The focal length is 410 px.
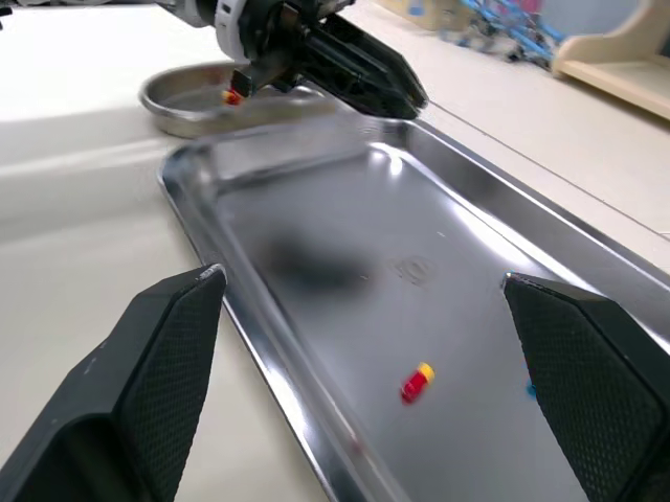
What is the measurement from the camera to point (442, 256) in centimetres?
24.9

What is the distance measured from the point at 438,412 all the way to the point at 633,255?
0.146 meters

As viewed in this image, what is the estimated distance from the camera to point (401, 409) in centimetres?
17.4

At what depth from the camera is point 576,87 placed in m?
0.492

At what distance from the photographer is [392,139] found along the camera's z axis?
1.076ft

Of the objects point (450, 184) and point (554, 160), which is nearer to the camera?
point (450, 184)

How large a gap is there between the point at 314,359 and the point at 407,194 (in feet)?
0.507

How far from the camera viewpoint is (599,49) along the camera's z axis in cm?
48.7

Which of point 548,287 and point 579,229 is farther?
point 579,229

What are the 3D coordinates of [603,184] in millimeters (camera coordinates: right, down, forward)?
(219, -57, 322)

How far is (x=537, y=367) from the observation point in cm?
8.8

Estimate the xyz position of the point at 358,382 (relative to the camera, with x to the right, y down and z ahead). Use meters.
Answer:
(0.011, 0.057, 0.182)

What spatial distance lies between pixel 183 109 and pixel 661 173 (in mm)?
426

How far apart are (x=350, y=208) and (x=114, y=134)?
0.201 metres

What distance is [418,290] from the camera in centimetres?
22.6

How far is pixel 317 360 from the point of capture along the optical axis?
18.6 centimetres

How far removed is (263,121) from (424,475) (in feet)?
0.920

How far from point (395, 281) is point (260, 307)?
78 mm

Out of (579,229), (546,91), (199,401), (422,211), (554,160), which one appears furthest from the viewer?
(546,91)

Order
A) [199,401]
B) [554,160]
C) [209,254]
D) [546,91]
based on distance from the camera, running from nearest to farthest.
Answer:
[199,401]
[209,254]
[554,160]
[546,91]

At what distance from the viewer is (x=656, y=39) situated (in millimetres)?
510

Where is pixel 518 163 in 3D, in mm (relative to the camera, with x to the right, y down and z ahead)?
(154, -76, 333)

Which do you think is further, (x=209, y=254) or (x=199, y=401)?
(x=209, y=254)
